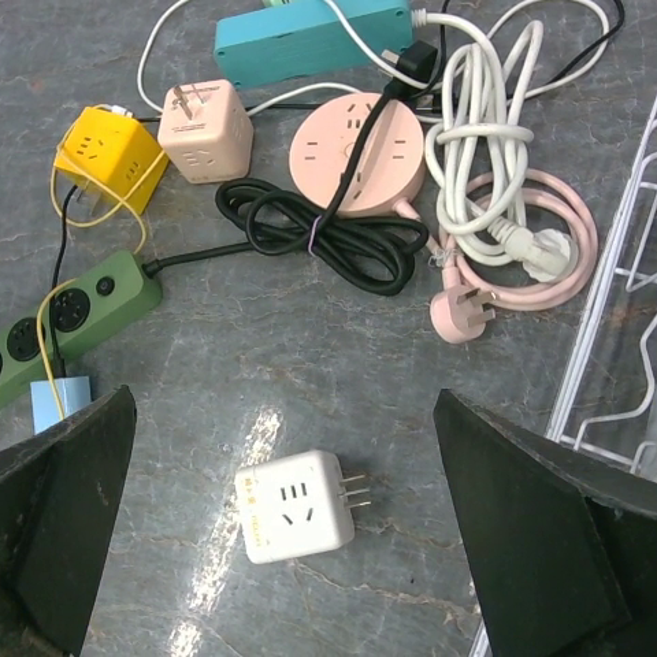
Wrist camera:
- the plug @ (204, 133) how wide
Answer in a sentence.
- The plug @ (204, 133) is roughly 76 mm across.
- Tell me how far it is between the green power strip @ (117, 286) and the plug @ (204, 133). Answer in a sentence.
- Going straight from the green power strip @ (117, 286) to the plug @ (204, 133) covers 136 mm.
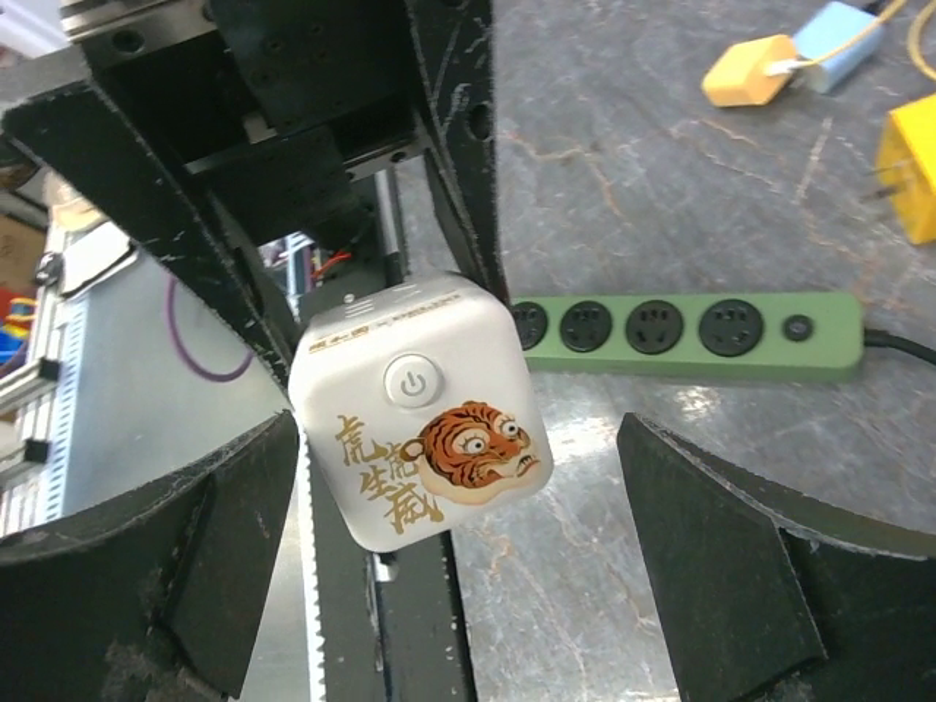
- the green power strip how wide
Answer in a sentence.
- The green power strip is roughly 50 mm across.
- Tell me how far it is between the yellow cube @ (739, 81) and the green power strip @ (810, 342). Answer in a sentence.
- Going straight from the yellow cube @ (739, 81) to the green power strip @ (810, 342) covers 188 mm.
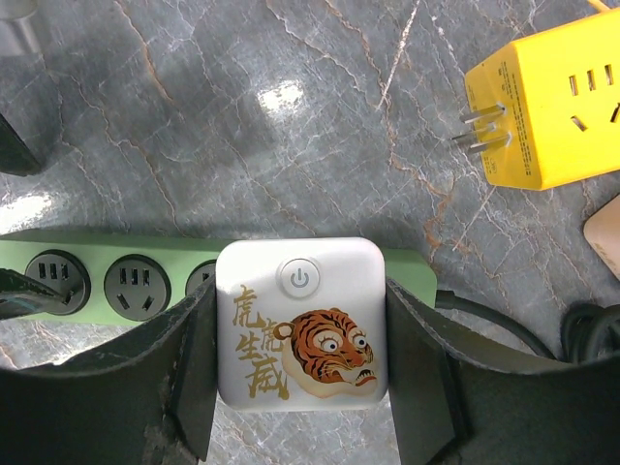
- the power button how wide
Answer in a sentence.
- The power button is roughly 13 mm across.
- Tell me how far it is between the yellow cube adapter @ (543, 96) and the green power strip @ (177, 256). Answer in a sentence.
- Going straight from the yellow cube adapter @ (543, 96) to the green power strip @ (177, 256) covers 178 mm.
